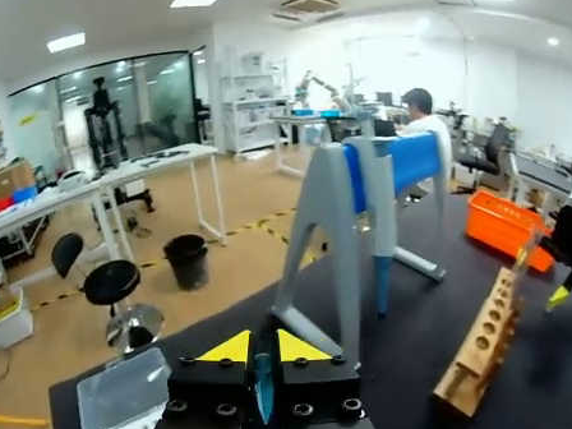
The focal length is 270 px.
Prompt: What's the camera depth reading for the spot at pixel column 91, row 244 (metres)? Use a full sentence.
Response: From the viewpoint of this photo, the spot at pixel column 91, row 244 is 2.11 m away.

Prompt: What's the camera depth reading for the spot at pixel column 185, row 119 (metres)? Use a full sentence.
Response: From the viewpoint of this photo, the spot at pixel column 185, row 119 is 5.33 m away.

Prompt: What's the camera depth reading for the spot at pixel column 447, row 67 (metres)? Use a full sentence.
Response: From the viewpoint of this photo, the spot at pixel column 447, row 67 is 3.94 m away.

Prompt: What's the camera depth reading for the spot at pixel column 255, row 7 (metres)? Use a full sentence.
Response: From the viewpoint of this photo, the spot at pixel column 255, row 7 is 3.34 m away.

